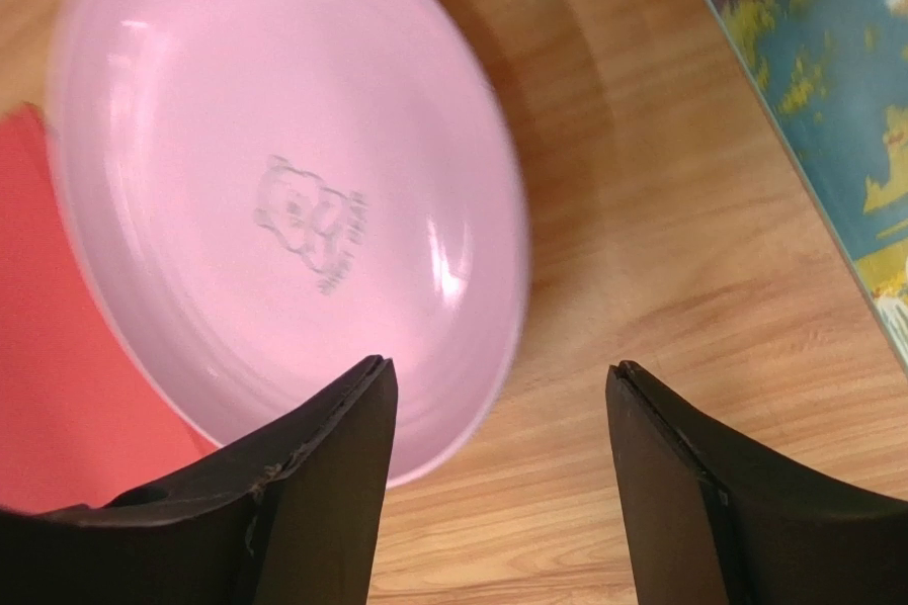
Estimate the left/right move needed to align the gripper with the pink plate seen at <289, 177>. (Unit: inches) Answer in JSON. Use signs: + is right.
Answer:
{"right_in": -3.0}
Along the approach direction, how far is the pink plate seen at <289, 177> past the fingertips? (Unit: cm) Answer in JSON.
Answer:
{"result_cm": 10.1}
